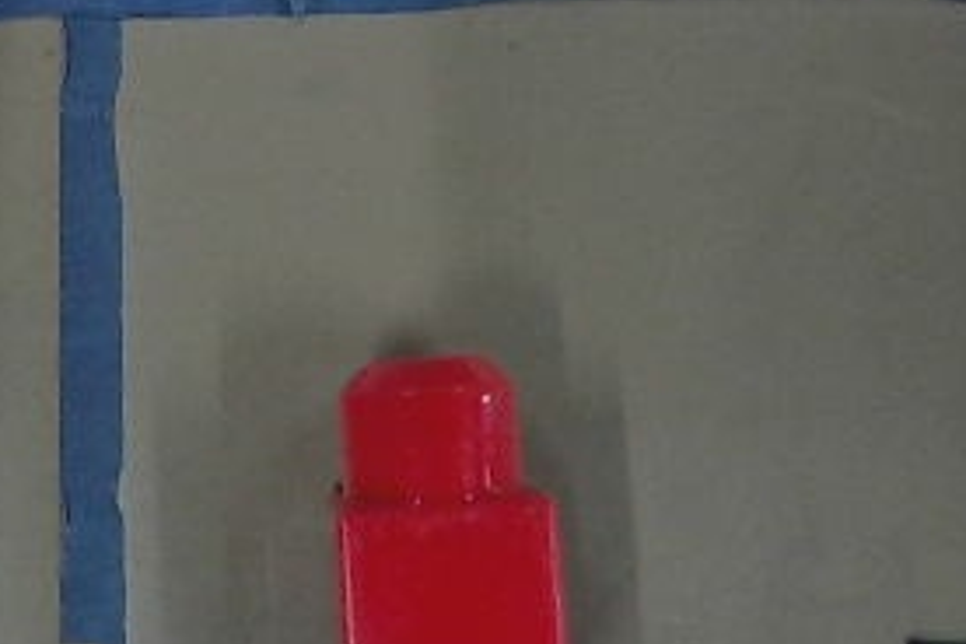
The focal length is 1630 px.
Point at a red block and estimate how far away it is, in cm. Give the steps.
Position in the image: (456, 638)
Edges: (339, 576), (559, 563)
Apparent size = sqrt((559 - 339)^2 + (576 - 563)^2) = 220 px
True size: about 3.1 cm
Depth = focal length * true size / apparent size = 1630 * 3.1 / 220 = 23.0 cm
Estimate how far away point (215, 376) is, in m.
0.26
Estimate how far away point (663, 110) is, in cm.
26.7
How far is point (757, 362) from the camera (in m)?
0.26
